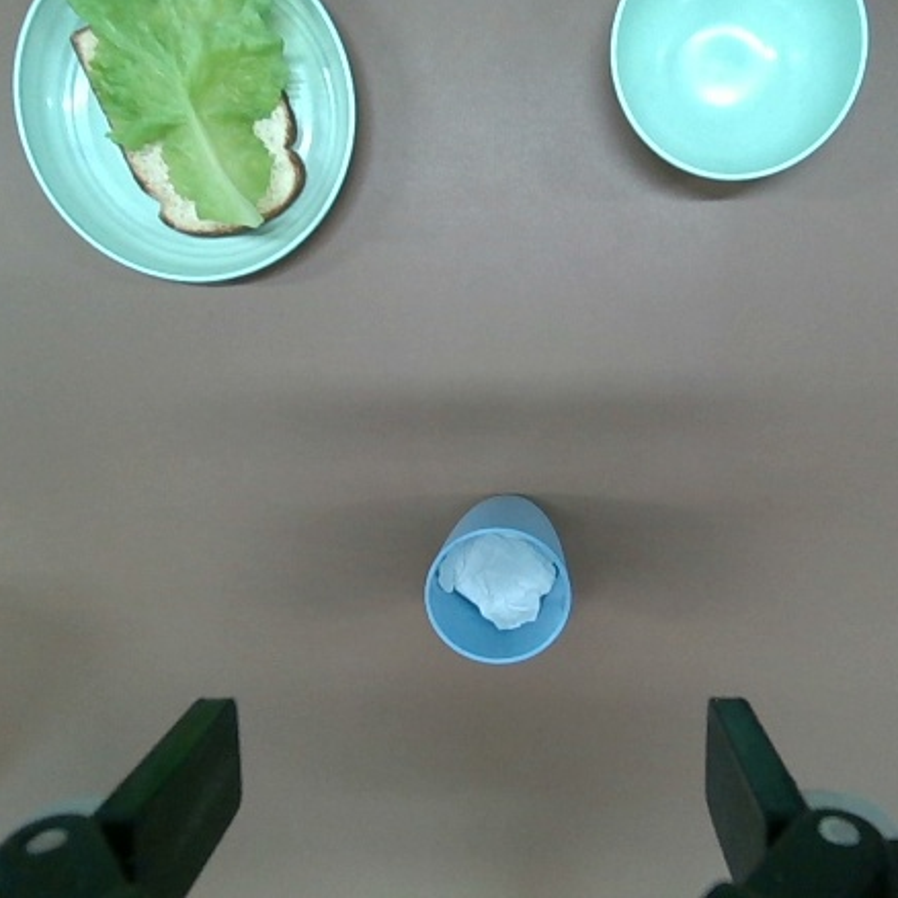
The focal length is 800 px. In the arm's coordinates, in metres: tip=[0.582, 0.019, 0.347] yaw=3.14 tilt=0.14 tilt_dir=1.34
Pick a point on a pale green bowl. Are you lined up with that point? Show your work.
Pale green bowl: at (739, 37)
Where the gripper would land: (525, 390)
Gap right in the image ~ 0.127 m
Gap up in the image ~ 0.205 m
Image right, in the arm's axes = (cos(yaw), sin(yaw)) = (cos(3.14), sin(3.14)) = (-1.000, 0.002)
Image up, in the arm's axes = (-sin(yaw), cos(yaw)) = (-0.002, -1.000)
Move = gap right * image right + gap up * image up = 0.127 * (-1.000, 0.002) + 0.205 * (-0.002, -1.000) = (-0.127, -0.205) m
New position = tip + move = (0.582, 0.019) + (-0.127, -0.205) = (0.455, -0.186) m
Length of the move = sqrt((-0.127)**2 + (-0.205)**2) = 0.241 m
Lined up (within 0.02 m)? 0.241 >= 0.02, so no
